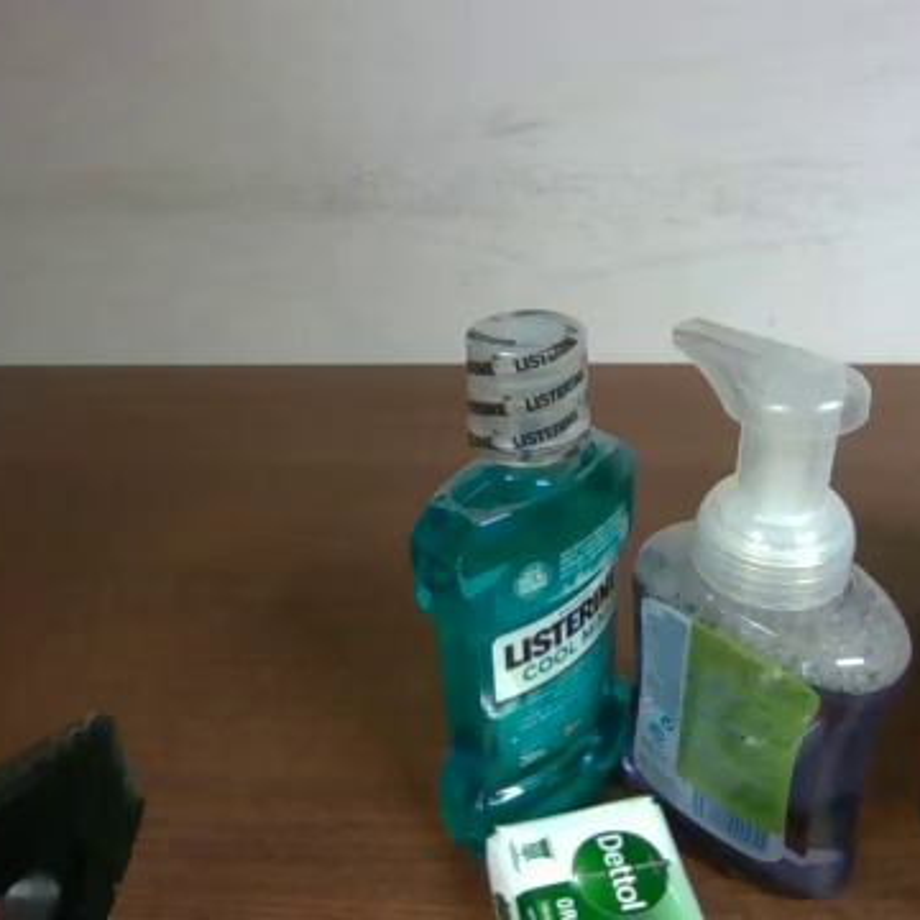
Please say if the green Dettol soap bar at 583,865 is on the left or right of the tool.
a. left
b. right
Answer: b.
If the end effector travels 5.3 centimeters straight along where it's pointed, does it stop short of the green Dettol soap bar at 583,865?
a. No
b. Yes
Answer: b.
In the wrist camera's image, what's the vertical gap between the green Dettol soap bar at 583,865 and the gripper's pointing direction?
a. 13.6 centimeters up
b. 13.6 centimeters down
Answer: b.
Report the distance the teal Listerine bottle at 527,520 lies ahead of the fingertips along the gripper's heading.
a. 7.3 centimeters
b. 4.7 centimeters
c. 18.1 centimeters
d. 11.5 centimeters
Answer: d.
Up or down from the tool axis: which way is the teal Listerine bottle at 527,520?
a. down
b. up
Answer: a.
